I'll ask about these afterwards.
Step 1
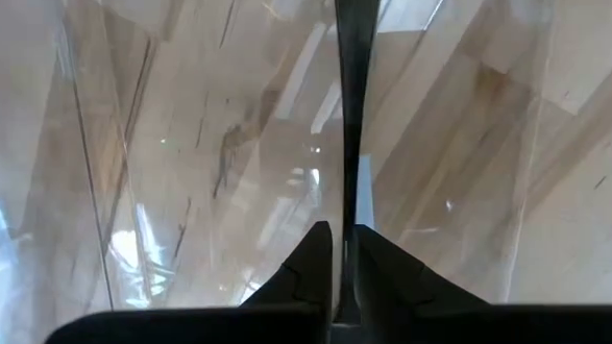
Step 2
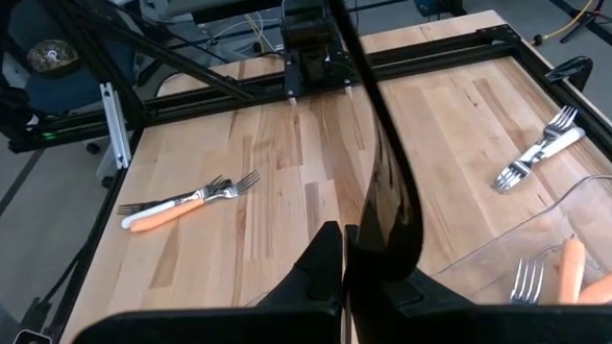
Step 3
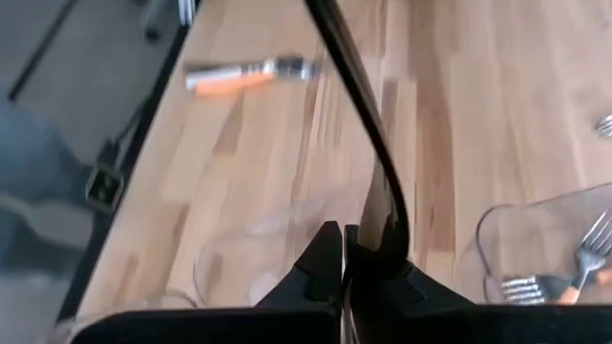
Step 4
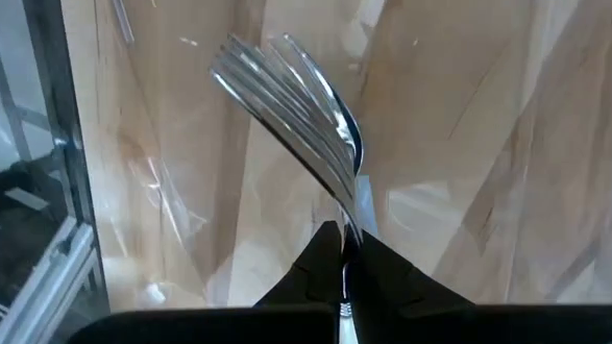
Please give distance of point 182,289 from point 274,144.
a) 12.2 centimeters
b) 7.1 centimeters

a) 12.2 centimeters

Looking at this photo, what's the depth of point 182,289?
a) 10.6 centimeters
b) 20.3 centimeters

b) 20.3 centimeters

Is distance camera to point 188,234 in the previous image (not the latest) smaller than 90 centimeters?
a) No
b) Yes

b) Yes

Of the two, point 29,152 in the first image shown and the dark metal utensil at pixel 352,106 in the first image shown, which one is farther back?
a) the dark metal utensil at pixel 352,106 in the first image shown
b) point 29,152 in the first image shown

b) point 29,152 in the first image shown

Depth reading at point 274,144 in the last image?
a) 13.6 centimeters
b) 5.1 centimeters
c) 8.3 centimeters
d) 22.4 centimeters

a) 13.6 centimeters

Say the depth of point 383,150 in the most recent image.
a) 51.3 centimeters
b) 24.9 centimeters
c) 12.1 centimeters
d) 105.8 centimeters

c) 12.1 centimeters

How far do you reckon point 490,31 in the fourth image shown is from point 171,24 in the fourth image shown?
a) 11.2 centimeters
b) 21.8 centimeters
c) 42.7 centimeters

a) 11.2 centimeters

